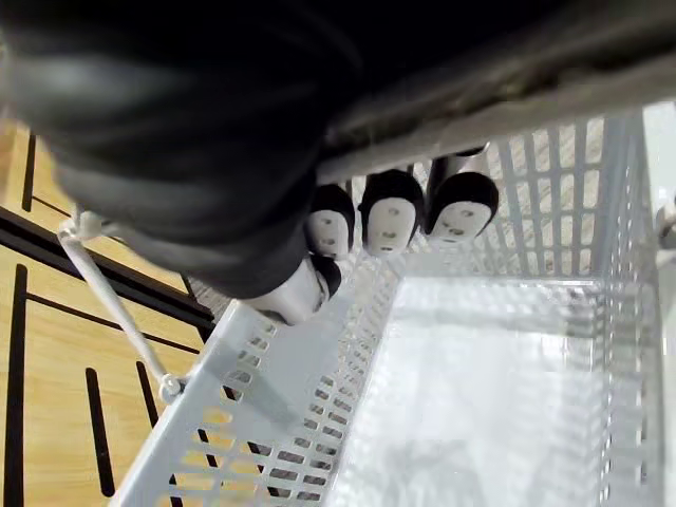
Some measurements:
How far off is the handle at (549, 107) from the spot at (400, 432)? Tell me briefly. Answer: Around 0.321 m, point to point.
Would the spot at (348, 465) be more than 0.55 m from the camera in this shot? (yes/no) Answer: no
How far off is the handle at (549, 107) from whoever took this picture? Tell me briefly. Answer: Maybe 0.048 m.
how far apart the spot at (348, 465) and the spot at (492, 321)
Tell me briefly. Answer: That's roughly 0.202 m.
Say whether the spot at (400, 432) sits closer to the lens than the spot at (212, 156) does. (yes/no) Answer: no
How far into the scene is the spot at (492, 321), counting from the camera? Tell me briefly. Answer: About 0.320 m.
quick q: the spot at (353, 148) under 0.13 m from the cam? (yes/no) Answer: yes
